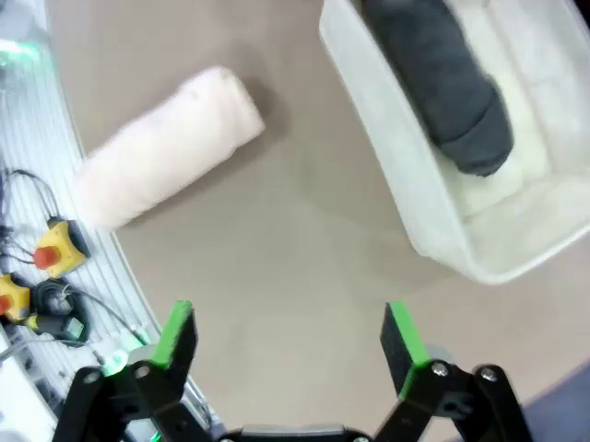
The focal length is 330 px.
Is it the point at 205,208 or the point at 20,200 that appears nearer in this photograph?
the point at 205,208

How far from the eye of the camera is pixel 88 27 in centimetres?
32.3

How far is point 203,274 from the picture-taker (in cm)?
36.0

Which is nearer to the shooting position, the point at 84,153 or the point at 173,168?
the point at 173,168

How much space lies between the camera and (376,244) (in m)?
0.34

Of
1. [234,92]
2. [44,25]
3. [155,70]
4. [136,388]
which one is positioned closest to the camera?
[136,388]

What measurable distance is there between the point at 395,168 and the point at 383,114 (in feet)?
0.18

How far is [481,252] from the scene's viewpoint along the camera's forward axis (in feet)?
0.80

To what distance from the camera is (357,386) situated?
363 mm

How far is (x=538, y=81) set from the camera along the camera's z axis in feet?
0.89

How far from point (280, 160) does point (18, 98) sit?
2.034ft

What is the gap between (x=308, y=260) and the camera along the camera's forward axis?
347 mm

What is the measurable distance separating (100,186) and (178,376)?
0.26m

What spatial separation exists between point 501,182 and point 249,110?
271 millimetres

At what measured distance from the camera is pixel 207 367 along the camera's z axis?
14.92 inches

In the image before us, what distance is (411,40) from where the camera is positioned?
234 mm

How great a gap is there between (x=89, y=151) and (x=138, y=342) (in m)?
0.35

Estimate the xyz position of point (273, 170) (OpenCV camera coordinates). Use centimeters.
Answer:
(-2.3, -5.7, 33.6)

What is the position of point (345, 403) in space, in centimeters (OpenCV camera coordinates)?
(6.0, 21.6, 36.8)

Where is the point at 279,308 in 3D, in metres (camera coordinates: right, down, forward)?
(-0.017, 0.089, 0.358)

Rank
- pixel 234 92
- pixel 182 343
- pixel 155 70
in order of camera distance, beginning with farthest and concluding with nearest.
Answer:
pixel 155 70 > pixel 234 92 > pixel 182 343

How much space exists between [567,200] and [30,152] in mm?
834

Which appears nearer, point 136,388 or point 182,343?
point 136,388
